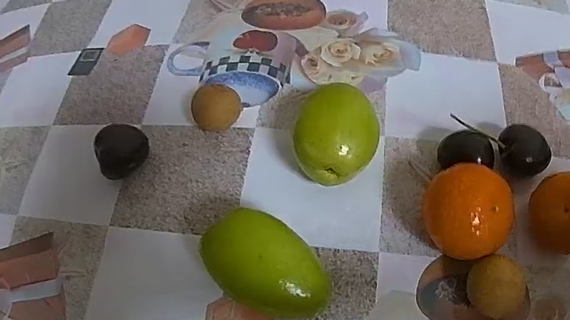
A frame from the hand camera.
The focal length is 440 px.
**Which is wider when you consider the real objects, the brown fruit located at column 215, row 107 or the green mango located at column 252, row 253?**
The green mango.

**Which way does the green mango have to go in the picture to reach the brown fruit located at column 215, row 107? Up or down?**
Up.

